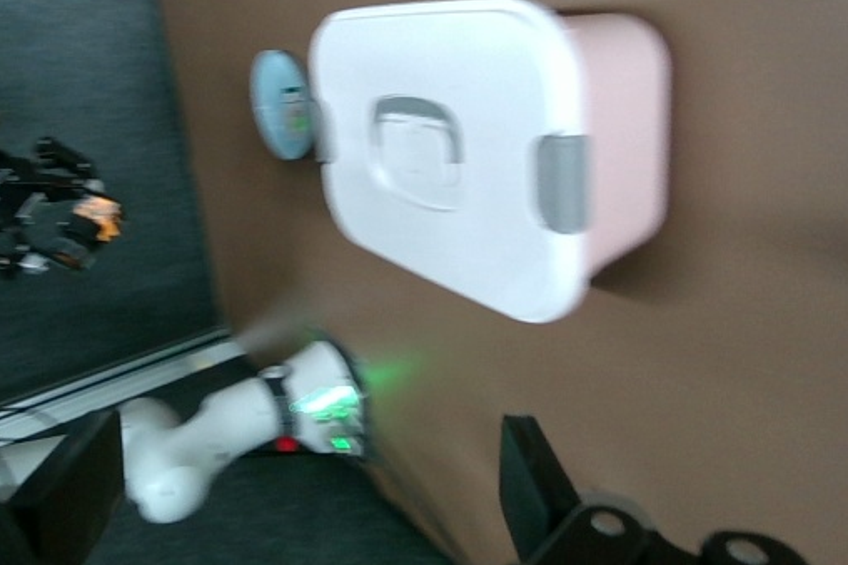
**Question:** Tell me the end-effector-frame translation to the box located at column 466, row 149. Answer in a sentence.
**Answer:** In the end effector's own frame, reaching the box located at column 466, row 149 takes a move of 9.4cm right, 5.5cm up and 33.6cm forward.

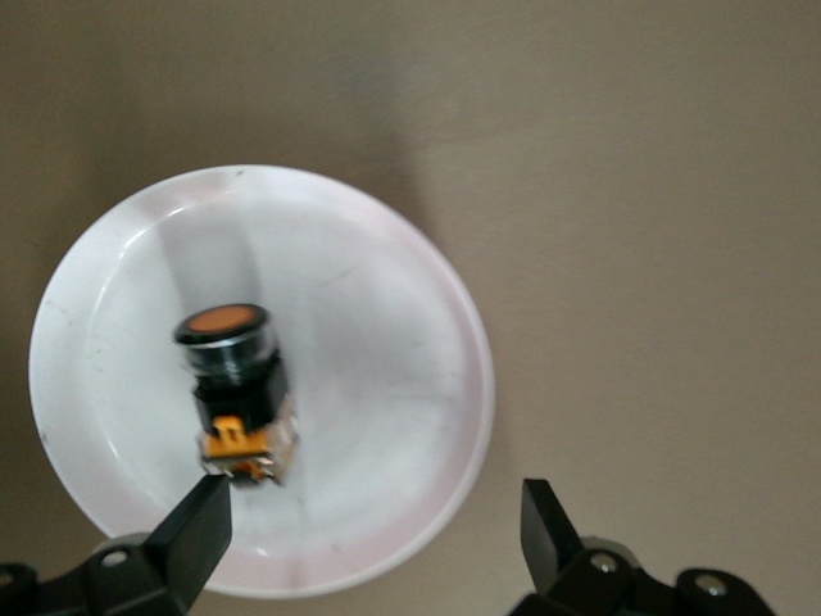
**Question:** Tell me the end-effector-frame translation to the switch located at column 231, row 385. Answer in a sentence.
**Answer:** In the end effector's own frame, reaching the switch located at column 231, row 385 takes a move of 5.6cm left, 3.0cm up and 2.3cm forward.

